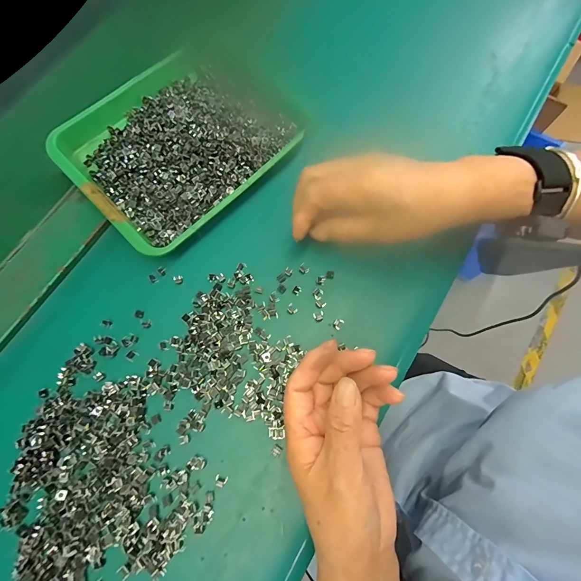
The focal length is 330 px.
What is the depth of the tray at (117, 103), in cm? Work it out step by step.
Opposite edges: (154, 257), (303, 130)
Actual span: about 19.3 cm
Span in pixels = sqrt((303 - 154)^2 + (257 - 130)^2) = 196 px
Depth = focal length * actual span / span in pixels = 330 * 19.3 / 196 = 32.5 cm
